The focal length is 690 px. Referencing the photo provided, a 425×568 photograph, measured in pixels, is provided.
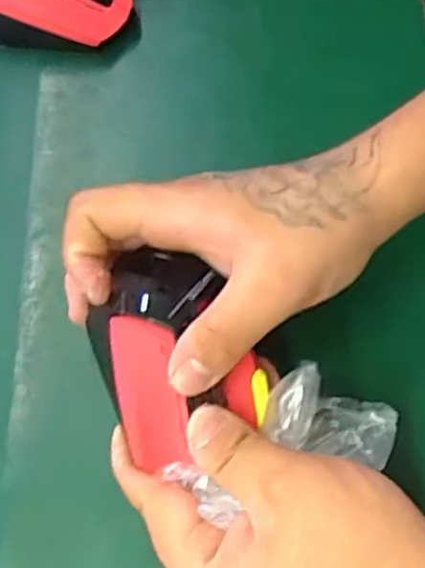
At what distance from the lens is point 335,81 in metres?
0.43

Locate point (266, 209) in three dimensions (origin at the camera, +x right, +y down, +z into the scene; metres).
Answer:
(0.022, -0.030, 0.279)

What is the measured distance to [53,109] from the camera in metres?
0.42

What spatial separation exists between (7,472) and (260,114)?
245 millimetres

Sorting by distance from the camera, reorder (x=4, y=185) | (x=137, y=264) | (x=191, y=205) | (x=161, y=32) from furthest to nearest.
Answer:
(x=161, y=32) → (x=4, y=185) → (x=137, y=264) → (x=191, y=205)

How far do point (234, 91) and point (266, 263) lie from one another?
19.4 cm

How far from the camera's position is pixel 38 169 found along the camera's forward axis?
1.322ft

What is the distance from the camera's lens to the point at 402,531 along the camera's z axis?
0.25 metres

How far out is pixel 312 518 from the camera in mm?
243

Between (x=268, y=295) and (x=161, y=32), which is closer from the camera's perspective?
(x=268, y=295)

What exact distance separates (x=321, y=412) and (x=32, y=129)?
240 millimetres

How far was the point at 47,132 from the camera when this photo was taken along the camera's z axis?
41.2 cm

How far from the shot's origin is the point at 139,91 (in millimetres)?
426

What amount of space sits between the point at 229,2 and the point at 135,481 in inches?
12.45

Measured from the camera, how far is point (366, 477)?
258mm

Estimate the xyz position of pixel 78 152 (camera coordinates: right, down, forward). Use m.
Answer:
(-0.076, -0.075, 0.403)

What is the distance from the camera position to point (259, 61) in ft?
1.42

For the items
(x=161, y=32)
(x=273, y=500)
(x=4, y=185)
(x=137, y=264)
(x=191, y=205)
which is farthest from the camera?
(x=161, y=32)

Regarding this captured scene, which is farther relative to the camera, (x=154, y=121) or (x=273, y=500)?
(x=154, y=121)

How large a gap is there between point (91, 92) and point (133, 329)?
0.18 meters

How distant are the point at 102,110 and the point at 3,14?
8.0 centimetres

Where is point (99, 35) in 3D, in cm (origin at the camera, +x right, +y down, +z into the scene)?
(-6.8, -15.1, 42.6)

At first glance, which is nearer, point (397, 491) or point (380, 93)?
point (397, 491)
